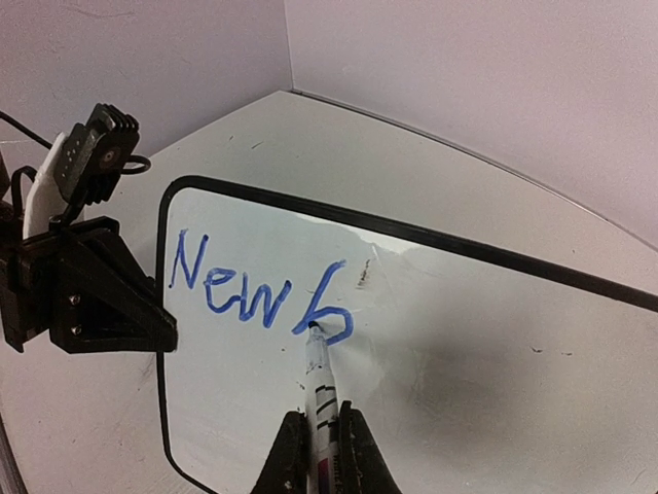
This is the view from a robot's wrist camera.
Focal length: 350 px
Prompt: Q: distance between the spot at pixel (170, 277) and the marker at (321, 396)?
Response: 0.108 meters

Prompt: Report the depth difference of the spot at pixel (266, 392) with respect to the marker at (321, 396).
Response: 0.067 meters

Prompt: depth from camera for the spot at pixel (56, 474)
Response: 0.220 meters

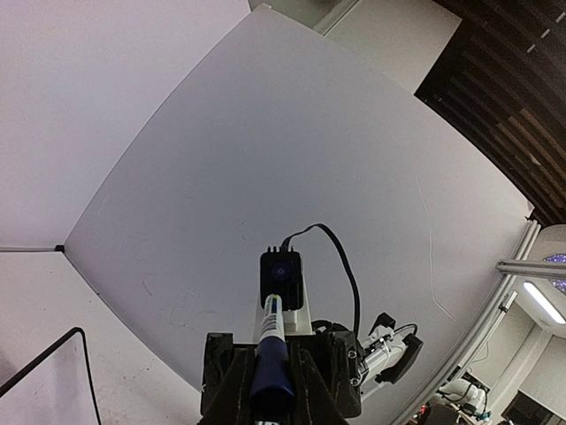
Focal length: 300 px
Prompt: Q: distance between the marker at (272, 350) and the spot at pixel (24, 153)?
Response: 0.664 meters

Prompt: Report the depth difference of the spot at pixel (24, 153) with respect to the marker at (272, 350).
Response: 0.381 meters

Prompt: depth from camera for the spot at pixel (128, 382)
Response: 0.507 meters

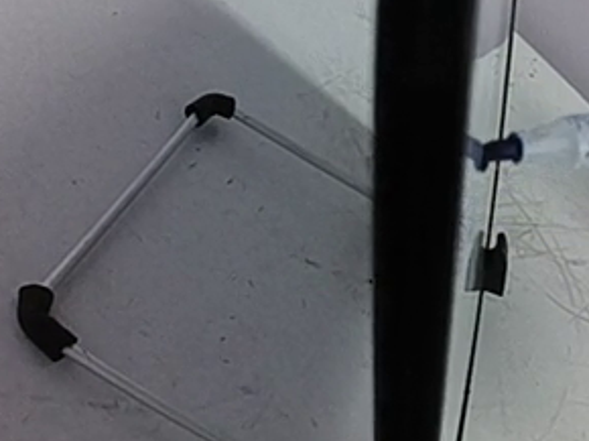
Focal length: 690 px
Prompt: Q: distance between the spot at pixel (183, 161) and the spot at pixel (571, 204)?
Response: 0.311 meters

Prompt: Report the depth difference of the spot at pixel (541, 82) with respect to the spot at pixel (273, 242).
Response: 0.317 meters

Prompt: depth from camera for the spot at pixel (110, 153)
Response: 0.281 meters

